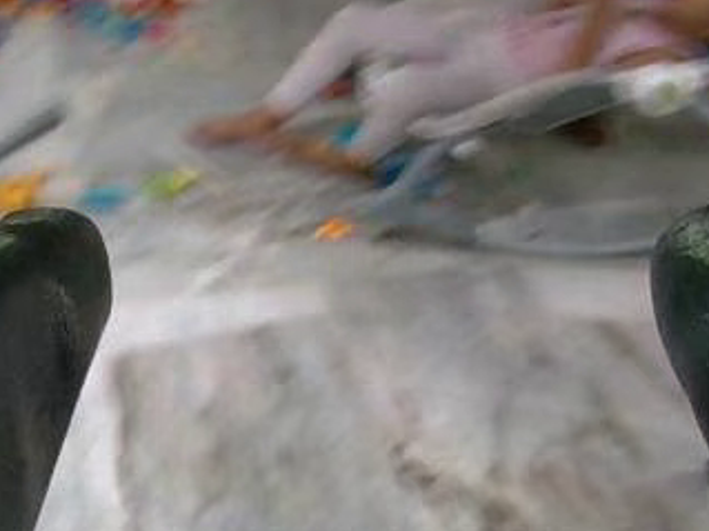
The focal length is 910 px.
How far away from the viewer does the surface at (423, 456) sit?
1.097 m
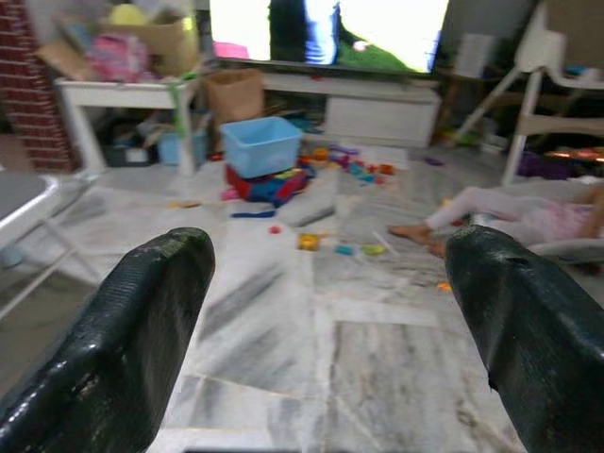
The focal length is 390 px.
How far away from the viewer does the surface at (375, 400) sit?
0.937 m
